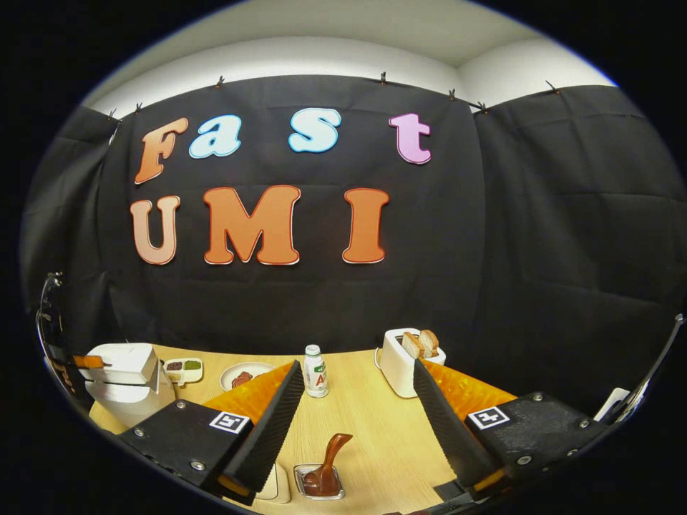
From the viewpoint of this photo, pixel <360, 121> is 72 centimetres away.
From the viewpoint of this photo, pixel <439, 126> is 80 centimetres away.
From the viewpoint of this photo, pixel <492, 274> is 79 centimetres away.
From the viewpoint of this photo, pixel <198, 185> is 68 centimetres away.
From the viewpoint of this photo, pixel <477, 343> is 80 centimetres away.
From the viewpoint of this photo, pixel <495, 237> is 79 centimetres away.
